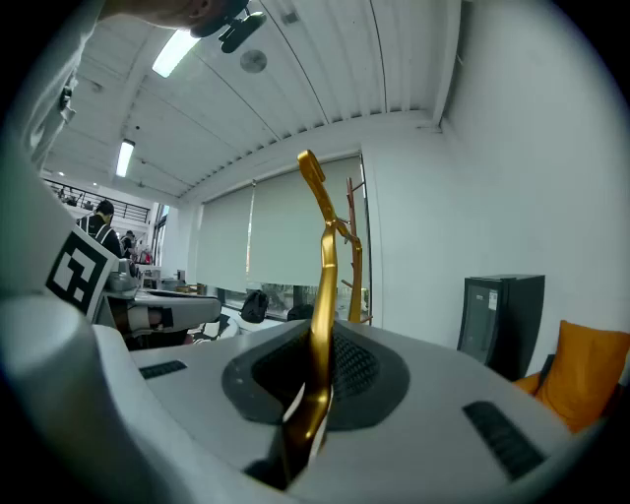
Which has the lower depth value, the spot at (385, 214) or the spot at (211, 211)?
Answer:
spot at (385, 214)
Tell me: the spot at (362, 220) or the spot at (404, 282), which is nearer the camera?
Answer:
spot at (404, 282)
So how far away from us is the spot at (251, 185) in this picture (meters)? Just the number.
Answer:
2.35
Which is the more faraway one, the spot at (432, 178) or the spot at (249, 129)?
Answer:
spot at (249, 129)
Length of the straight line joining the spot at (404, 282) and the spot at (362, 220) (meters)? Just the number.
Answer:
0.77
